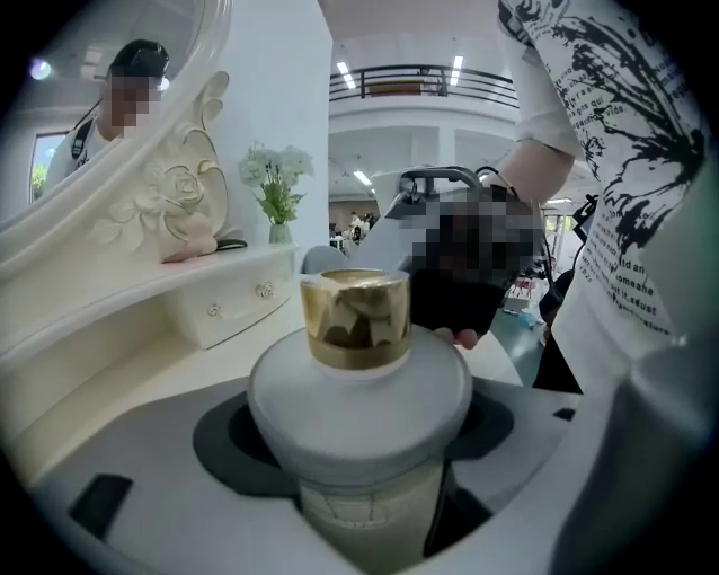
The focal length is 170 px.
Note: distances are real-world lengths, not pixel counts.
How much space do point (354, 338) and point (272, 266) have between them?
18.7 cm

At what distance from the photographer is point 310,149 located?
53.2 cm

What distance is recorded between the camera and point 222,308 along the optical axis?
15.1cm

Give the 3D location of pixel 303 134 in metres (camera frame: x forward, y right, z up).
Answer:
(0.465, -0.196, 0.540)

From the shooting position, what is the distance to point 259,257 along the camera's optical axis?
0.598 ft

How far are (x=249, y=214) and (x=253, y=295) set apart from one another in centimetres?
21.3

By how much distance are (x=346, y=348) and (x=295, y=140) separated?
65.0 centimetres

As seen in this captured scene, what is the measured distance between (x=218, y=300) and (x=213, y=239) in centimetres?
10.3

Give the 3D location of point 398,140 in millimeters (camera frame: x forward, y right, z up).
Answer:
(2348, 668, 2526)

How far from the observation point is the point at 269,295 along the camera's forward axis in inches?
8.41

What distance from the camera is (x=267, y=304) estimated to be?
0.211 metres

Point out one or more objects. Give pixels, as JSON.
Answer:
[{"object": "small frosted white bottle", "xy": [360, 400]}, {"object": "gold cap", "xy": [354, 319]}]

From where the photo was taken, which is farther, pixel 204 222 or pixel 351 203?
pixel 351 203

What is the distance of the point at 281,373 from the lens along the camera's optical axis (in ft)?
0.242

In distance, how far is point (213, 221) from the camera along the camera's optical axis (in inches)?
8.40

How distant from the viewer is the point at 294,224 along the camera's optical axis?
0.513 m

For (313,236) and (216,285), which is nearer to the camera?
(216,285)

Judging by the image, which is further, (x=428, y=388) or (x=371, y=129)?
(x=371, y=129)
